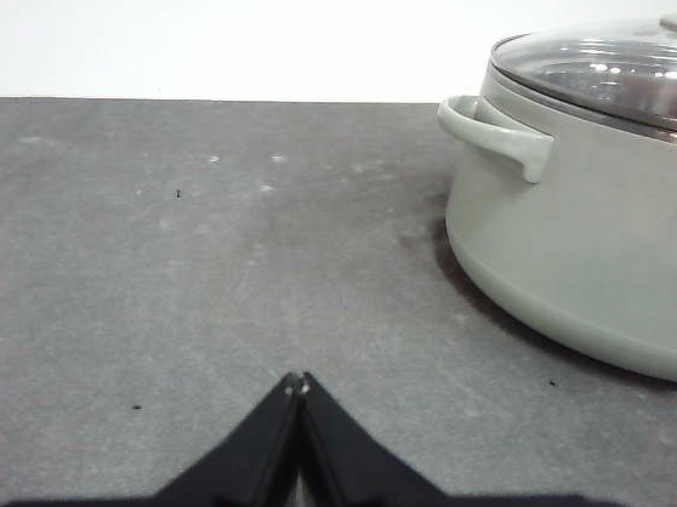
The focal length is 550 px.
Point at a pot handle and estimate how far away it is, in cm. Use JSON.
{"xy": [513, 140], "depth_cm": 26.8}
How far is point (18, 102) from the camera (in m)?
0.679
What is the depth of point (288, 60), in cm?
71.3
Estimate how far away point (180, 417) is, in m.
0.270
